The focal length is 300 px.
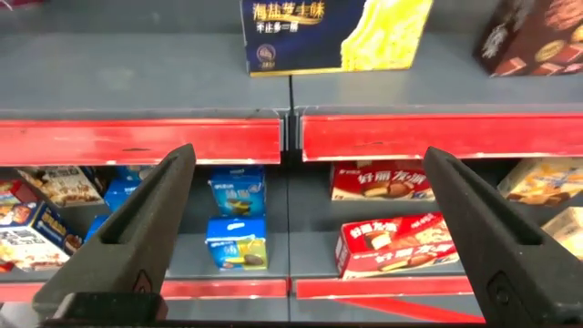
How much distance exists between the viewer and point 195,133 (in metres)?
0.250

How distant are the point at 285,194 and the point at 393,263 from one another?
0.267m

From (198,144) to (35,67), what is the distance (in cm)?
20.1

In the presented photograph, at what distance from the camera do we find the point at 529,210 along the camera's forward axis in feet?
2.100

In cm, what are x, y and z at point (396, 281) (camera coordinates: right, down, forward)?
(20.0, 22.2, 56.0)

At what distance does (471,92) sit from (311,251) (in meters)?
0.423

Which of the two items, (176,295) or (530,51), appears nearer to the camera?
(530,51)

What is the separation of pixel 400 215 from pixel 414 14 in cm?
47.7

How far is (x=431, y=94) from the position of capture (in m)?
0.258

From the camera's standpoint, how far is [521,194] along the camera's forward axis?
0.631 metres

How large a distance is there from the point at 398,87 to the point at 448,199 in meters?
0.184

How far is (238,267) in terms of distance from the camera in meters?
0.552

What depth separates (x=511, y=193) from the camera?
63.4cm

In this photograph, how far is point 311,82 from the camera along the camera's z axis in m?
0.272

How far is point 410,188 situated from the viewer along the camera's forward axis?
63.4 centimetres

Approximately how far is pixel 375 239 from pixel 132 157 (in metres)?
0.388

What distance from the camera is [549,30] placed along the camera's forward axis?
0.244 metres

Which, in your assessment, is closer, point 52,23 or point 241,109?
point 241,109

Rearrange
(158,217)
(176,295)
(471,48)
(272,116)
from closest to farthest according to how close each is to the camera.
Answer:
(158,217) < (272,116) < (471,48) < (176,295)

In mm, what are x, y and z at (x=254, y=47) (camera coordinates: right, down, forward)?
(-31, -102, 260)

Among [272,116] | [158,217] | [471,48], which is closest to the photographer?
[158,217]

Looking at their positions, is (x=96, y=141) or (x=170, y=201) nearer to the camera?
(x=170, y=201)

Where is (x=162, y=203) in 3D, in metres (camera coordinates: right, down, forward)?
(-0.039, 0.012, 0.091)
